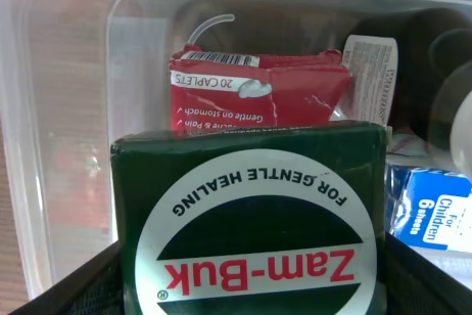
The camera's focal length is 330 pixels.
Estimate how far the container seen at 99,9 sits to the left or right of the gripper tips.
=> 0.069 m left
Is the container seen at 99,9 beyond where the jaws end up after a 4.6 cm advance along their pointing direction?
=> yes
